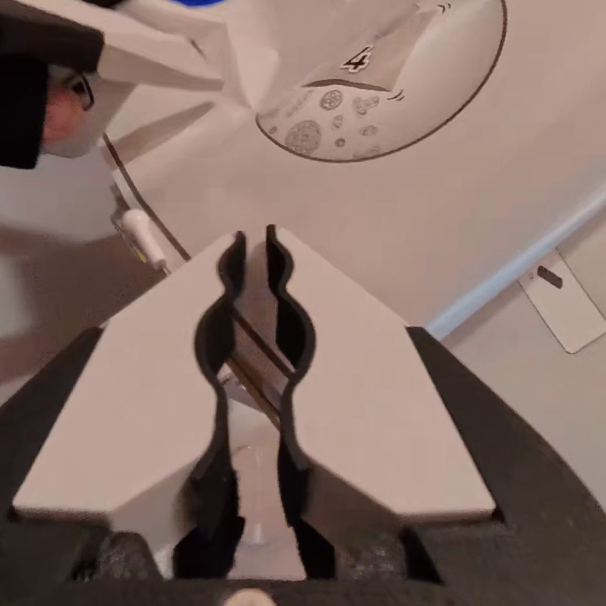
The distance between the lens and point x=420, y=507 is 67 millimeters.
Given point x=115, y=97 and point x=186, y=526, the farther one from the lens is point x=115, y=97.
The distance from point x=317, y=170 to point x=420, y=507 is 114 millimeters.
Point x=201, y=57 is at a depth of 191 millimeters.
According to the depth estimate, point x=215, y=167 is 170 millimeters from the camera.
